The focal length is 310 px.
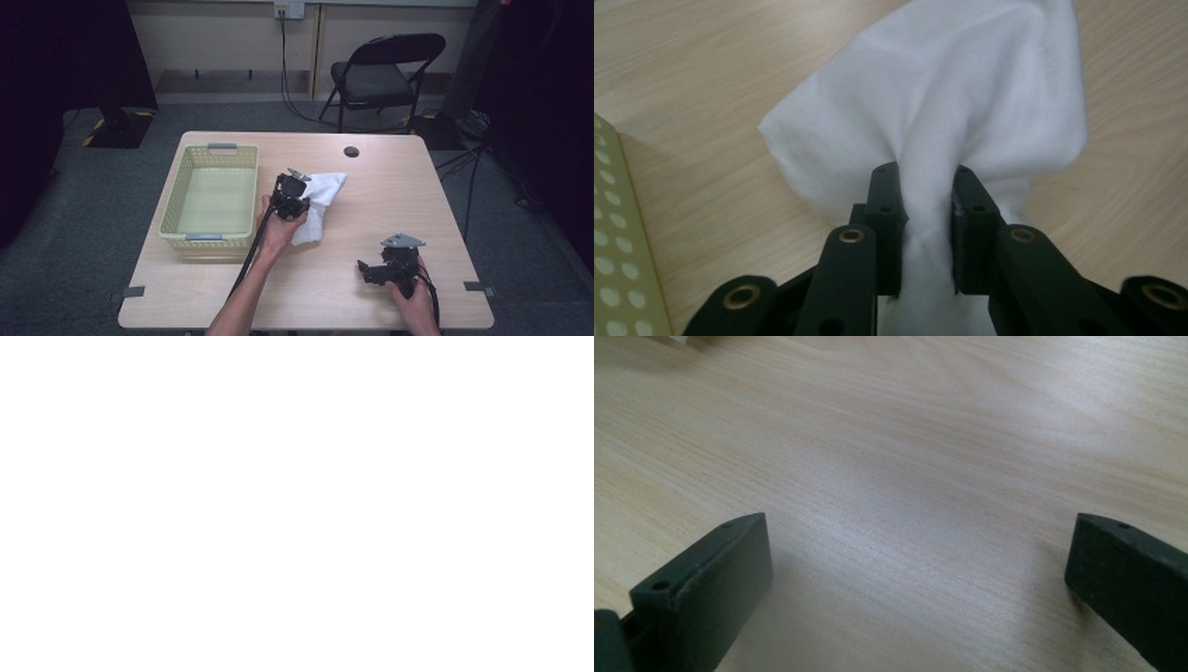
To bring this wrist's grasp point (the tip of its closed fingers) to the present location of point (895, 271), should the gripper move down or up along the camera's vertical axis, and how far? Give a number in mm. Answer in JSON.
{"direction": "down", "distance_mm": 20}

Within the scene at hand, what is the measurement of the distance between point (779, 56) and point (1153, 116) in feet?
0.925

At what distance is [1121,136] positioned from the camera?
0.686 feet

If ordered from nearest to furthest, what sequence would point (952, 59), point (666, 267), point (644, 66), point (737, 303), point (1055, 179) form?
point (737, 303)
point (952, 59)
point (666, 267)
point (1055, 179)
point (644, 66)

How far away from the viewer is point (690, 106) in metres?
0.219

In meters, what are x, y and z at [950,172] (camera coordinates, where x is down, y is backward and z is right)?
(0.001, -0.092, 0.018)

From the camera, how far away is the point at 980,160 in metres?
0.112

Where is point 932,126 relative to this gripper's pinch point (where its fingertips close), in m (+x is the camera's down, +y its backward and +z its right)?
(-0.021, 0.016, 0.004)

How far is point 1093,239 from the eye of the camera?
0.587 feet

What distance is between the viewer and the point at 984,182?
11.9 cm

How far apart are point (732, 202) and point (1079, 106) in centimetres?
19.0

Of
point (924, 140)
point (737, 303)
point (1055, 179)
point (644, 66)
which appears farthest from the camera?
point (644, 66)

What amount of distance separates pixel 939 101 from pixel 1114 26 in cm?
24.9

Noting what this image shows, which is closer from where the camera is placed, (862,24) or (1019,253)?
(1019,253)

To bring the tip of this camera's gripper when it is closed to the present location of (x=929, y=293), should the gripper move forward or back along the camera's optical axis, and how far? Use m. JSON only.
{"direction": "back", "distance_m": 0.030}

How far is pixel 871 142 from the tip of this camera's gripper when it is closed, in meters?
0.030

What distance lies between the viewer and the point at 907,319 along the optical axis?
8.2 centimetres

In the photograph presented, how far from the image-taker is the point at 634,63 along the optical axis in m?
0.237

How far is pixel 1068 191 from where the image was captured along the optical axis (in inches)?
7.57

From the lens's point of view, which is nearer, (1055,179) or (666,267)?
(666,267)

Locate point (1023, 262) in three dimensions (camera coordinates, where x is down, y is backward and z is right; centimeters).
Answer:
(1.9, -6.3, 2.7)

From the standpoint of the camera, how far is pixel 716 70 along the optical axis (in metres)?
0.233

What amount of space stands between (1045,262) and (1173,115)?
0.775 ft

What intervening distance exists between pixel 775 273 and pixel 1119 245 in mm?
199

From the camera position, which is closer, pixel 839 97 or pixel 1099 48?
pixel 839 97

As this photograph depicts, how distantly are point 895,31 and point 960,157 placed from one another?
3.01 inches

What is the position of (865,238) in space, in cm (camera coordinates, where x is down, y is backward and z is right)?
(1.6, -7.0, -0.6)
